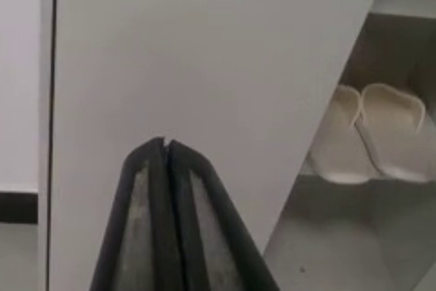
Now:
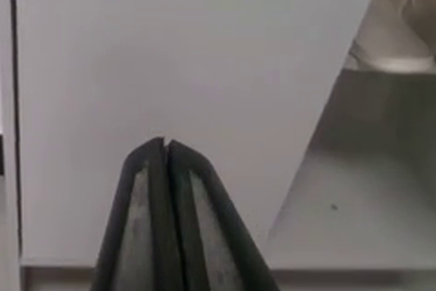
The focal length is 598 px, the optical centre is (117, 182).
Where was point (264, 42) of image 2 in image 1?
[233, 174]
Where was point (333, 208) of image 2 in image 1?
[301, 270]
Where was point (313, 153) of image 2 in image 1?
[289, 221]
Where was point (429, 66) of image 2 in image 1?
[369, 178]
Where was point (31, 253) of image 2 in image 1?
out of view
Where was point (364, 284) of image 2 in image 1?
out of view
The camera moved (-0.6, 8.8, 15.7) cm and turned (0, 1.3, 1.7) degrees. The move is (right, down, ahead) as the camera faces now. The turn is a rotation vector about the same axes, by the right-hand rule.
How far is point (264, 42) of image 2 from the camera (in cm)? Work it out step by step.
Match in image 1: (233, 174)
Lens distortion: small
Corrected for the turn = (233, 174) rotated by (0, -1.3, -1.7) degrees = (219, 171)
Parallax in y = 171 - 42 = 129 px
Pixels from centre = 171 - 182 = -11 px
Depth = (focal length · move down - pixels from centre · move ahead) / parallax = (598 · 8.8 - (-11) · 15.7) / 129 = (5262.4 - (-172.7)) / 129 = 5435.1 / 129 = 42.1 cm
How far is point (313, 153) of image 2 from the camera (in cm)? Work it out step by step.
Match in image 1: (289, 221)
Lens distortion: small
Corrected for the turn = (289, 221) rotated by (0, -1.3, -1.7) degrees = (275, 216)
Parallax in y = 216 - 153 = 63 px
Pixels from centre = 216 - 182 = 34 px
Depth = (focal length · move down - pixels from centre · move ahead) / parallax = (598 · 8.8 - 34 · 15.7) / 63 = (5262.4 - 533.8) / 63 = 4728.6 / 63 = 75.1 cm
